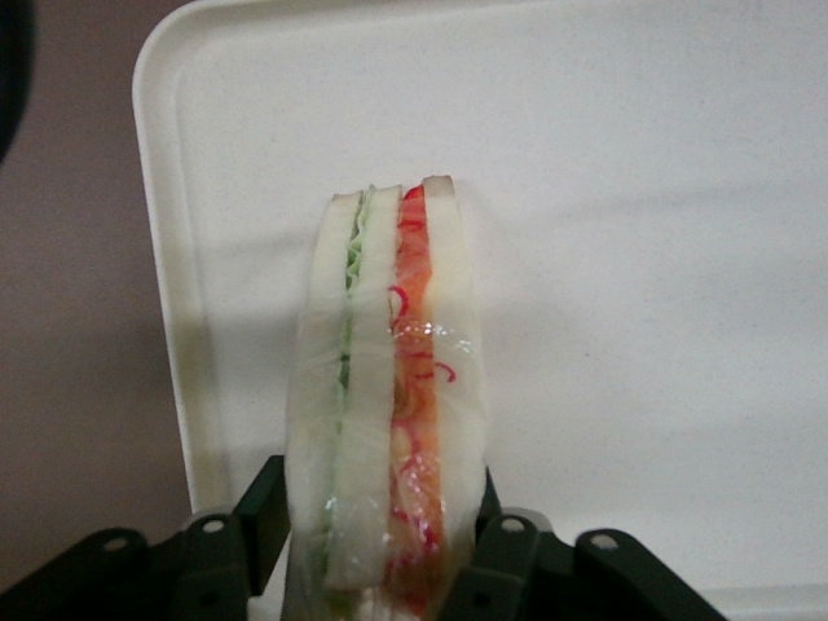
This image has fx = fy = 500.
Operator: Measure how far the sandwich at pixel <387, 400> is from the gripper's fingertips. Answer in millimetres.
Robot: The gap is 48 mm.
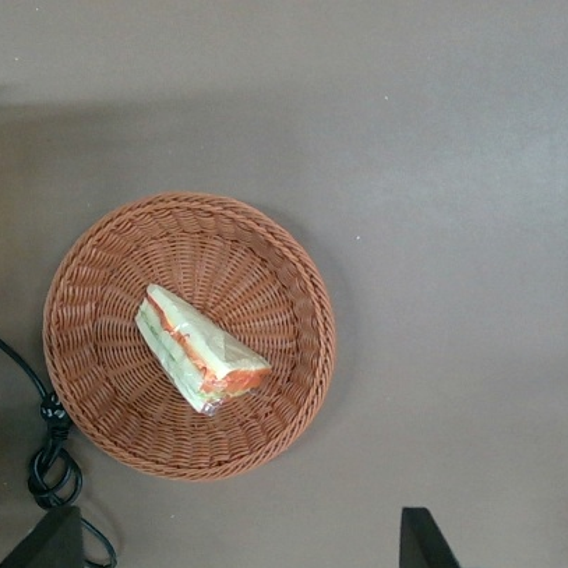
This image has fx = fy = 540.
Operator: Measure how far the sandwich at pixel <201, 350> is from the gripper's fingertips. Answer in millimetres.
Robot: The gap is 332 mm.
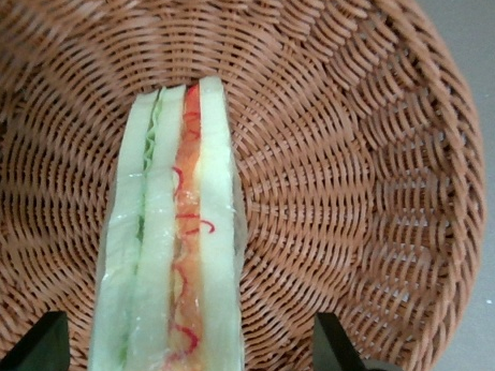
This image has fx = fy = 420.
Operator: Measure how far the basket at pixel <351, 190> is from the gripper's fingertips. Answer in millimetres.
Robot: The gap is 121 mm.
